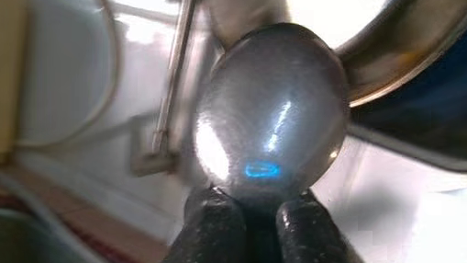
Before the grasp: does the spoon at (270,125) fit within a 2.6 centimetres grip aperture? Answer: nope
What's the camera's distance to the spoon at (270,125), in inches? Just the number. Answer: 3.4
